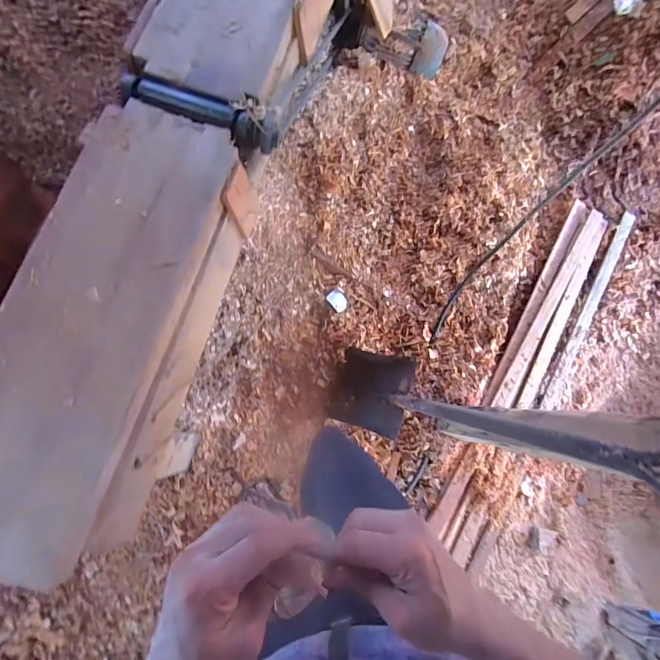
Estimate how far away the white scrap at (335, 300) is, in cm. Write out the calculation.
Opposite edges: (329, 292), (345, 310)
Physical size ≈ 8.0 cm
Size in the image = √((345 - 329)² + (310 - 292)²) = 24 px
Focal length ≈ 370 px
Depth = focal length × physical size / size in the image = 370 × 8.0 / 24 = 123.3 cm
